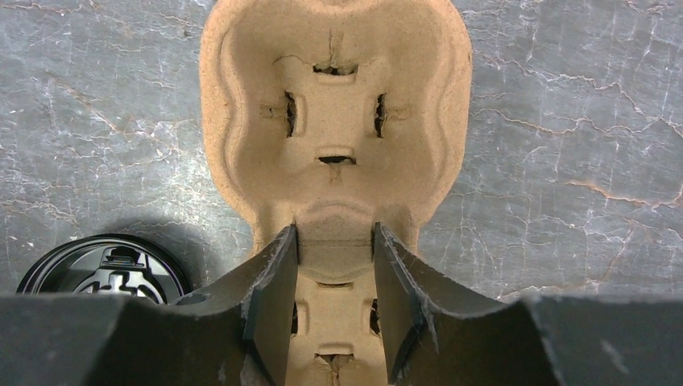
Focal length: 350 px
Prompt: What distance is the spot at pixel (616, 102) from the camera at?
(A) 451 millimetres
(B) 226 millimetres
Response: B

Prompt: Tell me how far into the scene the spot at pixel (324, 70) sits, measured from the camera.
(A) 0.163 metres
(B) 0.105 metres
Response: A

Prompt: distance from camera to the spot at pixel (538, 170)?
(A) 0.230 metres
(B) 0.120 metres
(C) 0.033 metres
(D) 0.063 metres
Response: A

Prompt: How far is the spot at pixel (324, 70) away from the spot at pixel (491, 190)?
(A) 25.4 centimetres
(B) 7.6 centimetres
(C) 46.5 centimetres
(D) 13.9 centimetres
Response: D

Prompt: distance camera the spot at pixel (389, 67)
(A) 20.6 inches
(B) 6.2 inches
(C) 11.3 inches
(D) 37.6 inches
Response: B

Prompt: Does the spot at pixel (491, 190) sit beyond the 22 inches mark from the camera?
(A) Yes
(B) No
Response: B

